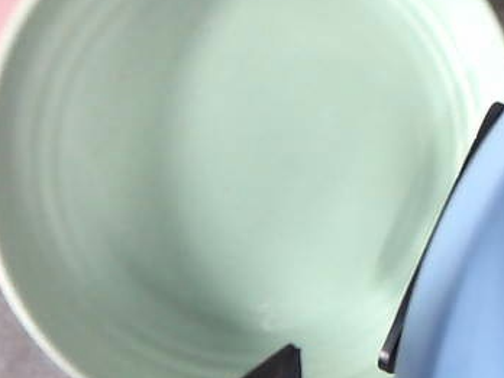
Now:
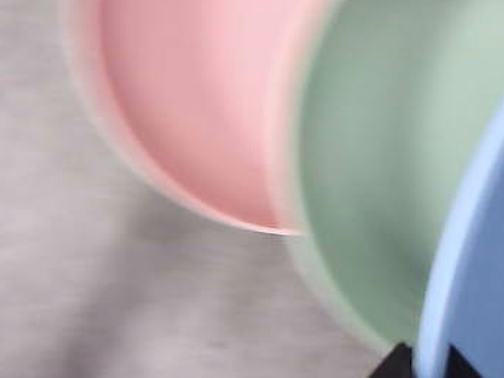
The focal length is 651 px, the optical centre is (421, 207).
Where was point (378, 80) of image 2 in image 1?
[111, 104]
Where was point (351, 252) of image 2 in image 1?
[97, 309]
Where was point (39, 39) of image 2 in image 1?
out of view
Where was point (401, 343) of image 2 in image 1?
on the gripper
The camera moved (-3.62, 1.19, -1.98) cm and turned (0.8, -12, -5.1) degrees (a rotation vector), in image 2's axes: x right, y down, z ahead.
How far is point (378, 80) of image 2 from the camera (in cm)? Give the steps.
In image 1: (111, 104)
Lens distortion: small
With the camera's turn undone = (111, 104) rotated by (-0.8, 12, 5.1) degrees = (274, 101)
Parallax in x = 274 - 378 = -104 px
Pixels from centre = 274 - 421 = -147 px
Depth = (focal length * move right - pixels from centre * move ahead) / parallax = (651 * (-3.62) - (-147) * (-1.98)) / (-104) = (-2356.62 - 291.06) / (-104) = -2647.68 / (-104) = 25.5 cm
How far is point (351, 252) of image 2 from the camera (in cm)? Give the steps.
In image 1: (97, 309)
Lens distortion: small
With the camera's turn undone = (97, 309) rotated by (-0.8, 12, 5.1) degrees = (245, 289)
Parallax in x = 245 - 351 = -106 px
Pixels from centre = 245 - 421 = -176 px
Depth = (focal length * move right - pixels from centre * move ahead) / parallax = (651 * (-3.62) - (-176) * (-1.98)) / (-106) = (-2356.62 - 348.48) / (-106) = -2705.1 / (-106) = 25.5 cm
